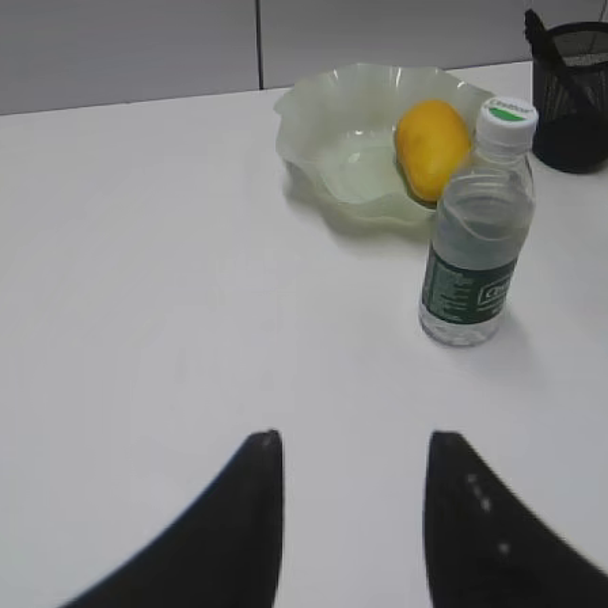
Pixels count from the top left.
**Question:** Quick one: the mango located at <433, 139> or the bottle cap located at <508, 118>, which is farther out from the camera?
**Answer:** The mango.

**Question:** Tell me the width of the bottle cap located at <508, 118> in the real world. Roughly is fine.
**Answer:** 3 cm.

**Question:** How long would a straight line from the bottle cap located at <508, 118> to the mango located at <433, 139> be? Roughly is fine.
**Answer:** 20 cm.

